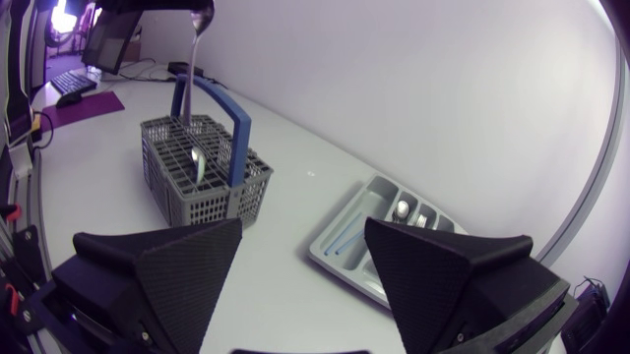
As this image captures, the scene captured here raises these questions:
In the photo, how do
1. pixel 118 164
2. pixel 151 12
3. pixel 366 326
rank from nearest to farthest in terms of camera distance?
pixel 366 326
pixel 118 164
pixel 151 12

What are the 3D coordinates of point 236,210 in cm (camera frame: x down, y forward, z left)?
(6.3, 29.8, 9.7)

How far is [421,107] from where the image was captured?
644 millimetres

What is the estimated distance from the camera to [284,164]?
59.4 cm

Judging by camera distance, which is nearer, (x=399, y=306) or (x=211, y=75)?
(x=399, y=306)

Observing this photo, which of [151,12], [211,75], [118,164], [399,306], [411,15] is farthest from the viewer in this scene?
[151,12]

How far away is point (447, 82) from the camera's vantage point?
573 mm

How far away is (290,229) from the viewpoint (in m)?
0.402

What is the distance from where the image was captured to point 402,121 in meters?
0.691

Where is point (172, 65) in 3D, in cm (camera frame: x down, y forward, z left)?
(-56.9, 101.3, 75.4)

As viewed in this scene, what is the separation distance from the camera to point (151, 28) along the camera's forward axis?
1.357 m

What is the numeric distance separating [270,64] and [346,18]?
0.380m

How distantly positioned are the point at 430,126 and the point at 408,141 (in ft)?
0.313

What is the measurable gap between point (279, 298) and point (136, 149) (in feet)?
1.491

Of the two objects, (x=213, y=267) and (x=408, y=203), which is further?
(x=408, y=203)

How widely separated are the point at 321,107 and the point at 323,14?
37.1 centimetres

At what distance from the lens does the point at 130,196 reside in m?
0.314

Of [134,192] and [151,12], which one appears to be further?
[151,12]

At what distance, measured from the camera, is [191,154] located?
28.7cm

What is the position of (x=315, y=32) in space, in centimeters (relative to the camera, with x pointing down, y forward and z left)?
(-50.2, 73.9, -3.6)

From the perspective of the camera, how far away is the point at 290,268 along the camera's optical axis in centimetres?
32.5

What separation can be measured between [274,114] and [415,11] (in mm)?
683

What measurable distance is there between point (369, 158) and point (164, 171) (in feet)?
2.245
